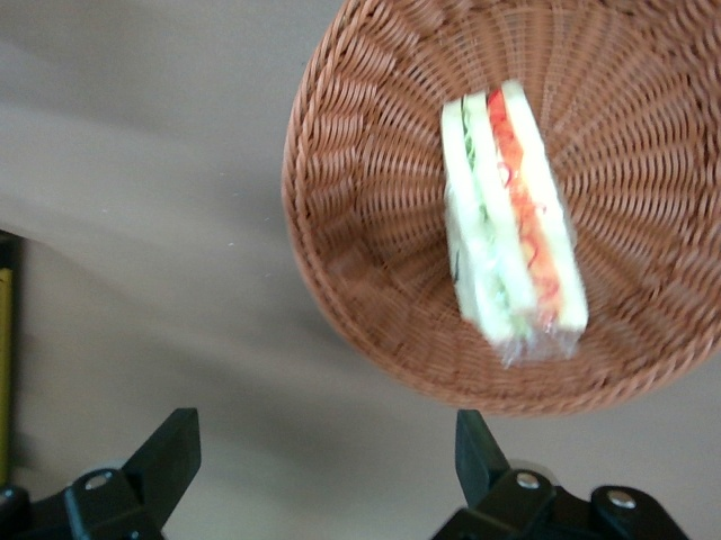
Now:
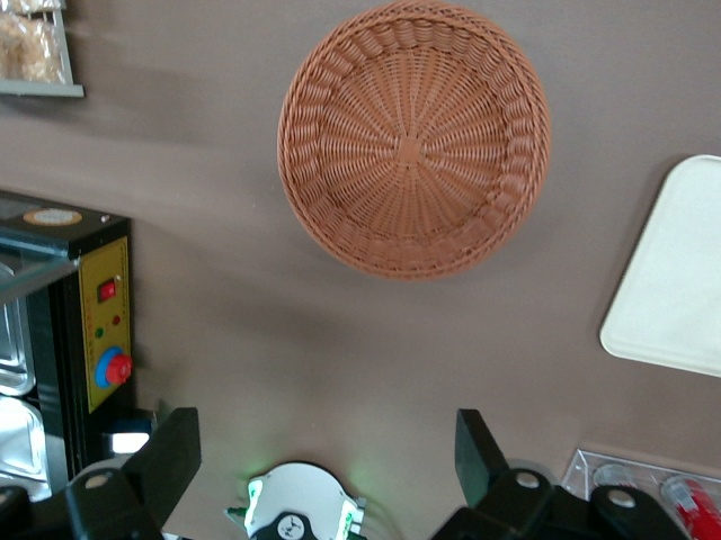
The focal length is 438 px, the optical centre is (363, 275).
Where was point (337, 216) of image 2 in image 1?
[373, 281]
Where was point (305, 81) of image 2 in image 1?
[357, 28]
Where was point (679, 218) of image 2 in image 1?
out of view
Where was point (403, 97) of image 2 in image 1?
[529, 87]
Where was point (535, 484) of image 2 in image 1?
on the gripper
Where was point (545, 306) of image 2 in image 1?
[701, 469]
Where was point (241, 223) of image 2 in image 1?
[207, 269]
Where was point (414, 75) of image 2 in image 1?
[556, 49]
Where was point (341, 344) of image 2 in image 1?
[347, 478]
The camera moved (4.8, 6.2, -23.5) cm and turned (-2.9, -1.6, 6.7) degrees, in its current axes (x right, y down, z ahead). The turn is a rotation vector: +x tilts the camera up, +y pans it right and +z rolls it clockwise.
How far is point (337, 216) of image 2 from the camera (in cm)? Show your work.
Match in image 1: (373, 281)
Lens distortion: small
Without the rotation = (373, 281) rotated by (2.9, 1.6, -6.7) degrees = (385, 257)
Shift in x = 385 - 337 = 48 px
Pixels from centre = 385 - 363 = 22 px
Depth = (focal length * move right - pixels from centre * move ahead) / shift = (438 * 4.8 - 22 * (-23.5)) / 48 = (2102.4 - (-517)) / 48 = 2619.4 / 48 = 54.6 cm
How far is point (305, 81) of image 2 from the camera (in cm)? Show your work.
Match in image 1: (357, 28)
Lens distortion: small
Without the rotation = (357, 28) rotated by (2.9, 1.6, -6.7) degrees = (338, 0)
Shift in y = 0 - 81 = -81 px
Pixels from centre = 0 - 275 = -275 px
Depth = (focal length * move down - pixels from centre * move ahead) / shift = (438 * 6.2 - (-275) * (-23.5)) / (-81) = (2715.6 - 6462.5) / (-81) = -3746.9 / (-81) = 46.3 cm
